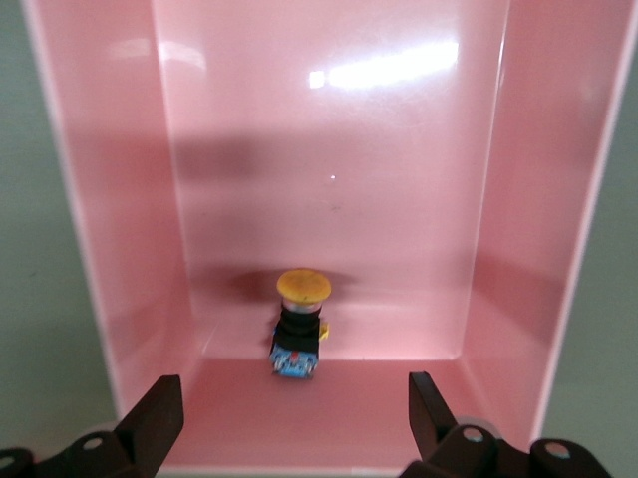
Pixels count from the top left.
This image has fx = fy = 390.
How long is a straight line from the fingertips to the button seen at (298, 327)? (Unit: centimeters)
12 cm
